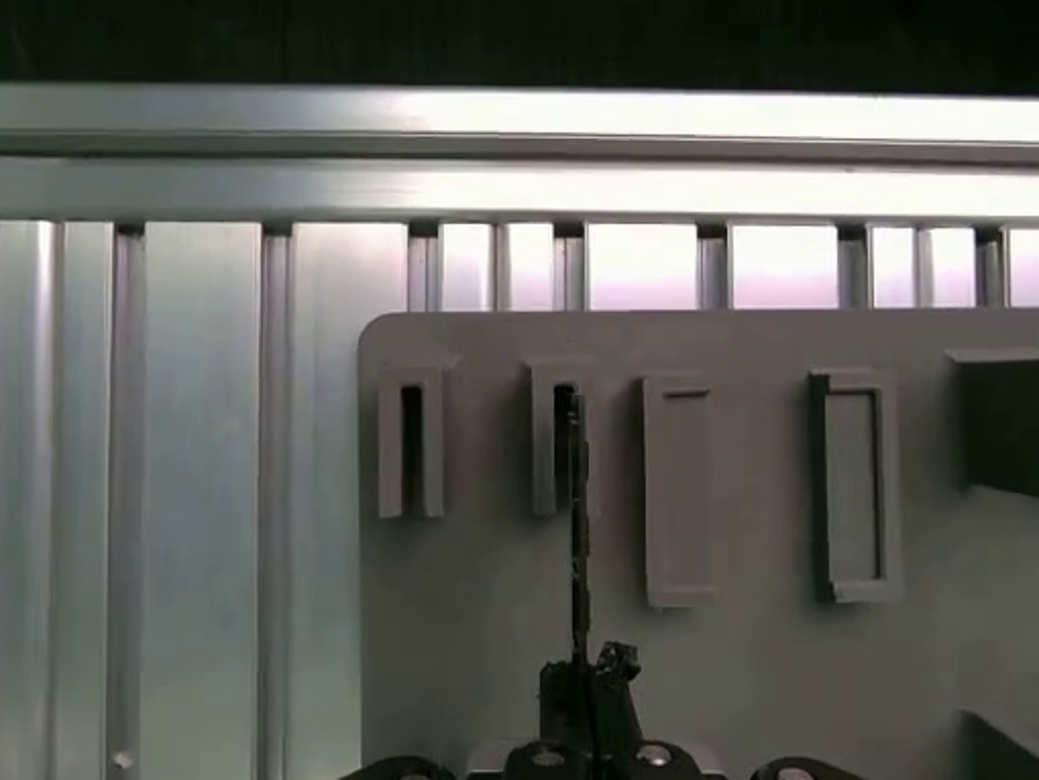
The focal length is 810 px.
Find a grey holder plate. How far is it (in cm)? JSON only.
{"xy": [824, 599], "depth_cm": 21.3}
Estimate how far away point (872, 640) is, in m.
0.213
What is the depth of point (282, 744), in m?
0.213
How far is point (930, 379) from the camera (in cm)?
21.7
